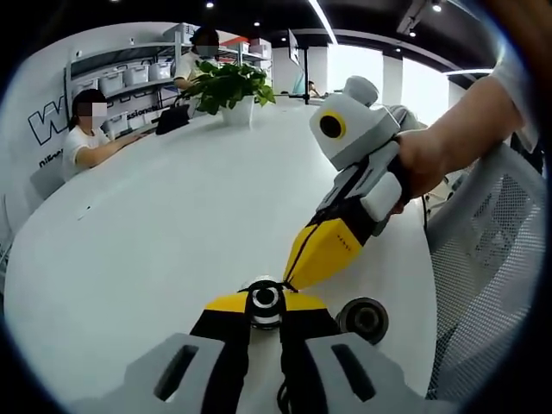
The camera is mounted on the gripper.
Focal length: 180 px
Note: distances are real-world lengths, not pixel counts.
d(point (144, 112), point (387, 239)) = 300.0 centimeters.
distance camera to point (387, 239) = 18.9 centimeters.
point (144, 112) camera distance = 187.8 centimeters.
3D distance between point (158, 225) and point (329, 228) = 21.9 centimeters.
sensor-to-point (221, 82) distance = 54.9 centimeters.
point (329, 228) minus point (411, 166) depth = -2.9 centimeters.
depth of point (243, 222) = 21.9 centimeters.
